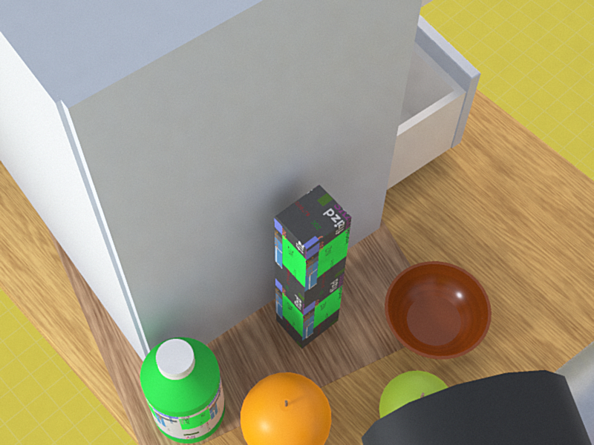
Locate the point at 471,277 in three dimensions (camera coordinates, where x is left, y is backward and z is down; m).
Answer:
(-0.167, -0.909, 0.053)

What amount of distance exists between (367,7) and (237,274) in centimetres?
28.8

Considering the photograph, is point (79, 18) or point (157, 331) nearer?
point (79, 18)

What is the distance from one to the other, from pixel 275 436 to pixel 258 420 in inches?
0.81

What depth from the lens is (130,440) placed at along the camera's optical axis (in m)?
1.714

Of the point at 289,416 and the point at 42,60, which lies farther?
the point at 289,416

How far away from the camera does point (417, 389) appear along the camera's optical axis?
825 millimetres

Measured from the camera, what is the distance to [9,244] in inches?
37.64

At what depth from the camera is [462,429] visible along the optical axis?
0.406 meters

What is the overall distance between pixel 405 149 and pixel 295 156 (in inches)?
8.87

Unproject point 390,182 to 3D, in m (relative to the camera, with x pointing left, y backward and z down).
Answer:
(-0.094, -0.963, -0.041)

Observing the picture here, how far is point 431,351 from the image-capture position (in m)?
0.894

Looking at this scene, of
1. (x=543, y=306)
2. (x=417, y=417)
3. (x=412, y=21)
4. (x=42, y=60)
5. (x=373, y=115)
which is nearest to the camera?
(x=417, y=417)

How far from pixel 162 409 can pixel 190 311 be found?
9.0 cm

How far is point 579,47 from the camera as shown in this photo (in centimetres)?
216.5

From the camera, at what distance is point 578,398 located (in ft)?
1.512

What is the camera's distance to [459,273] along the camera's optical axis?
0.915m
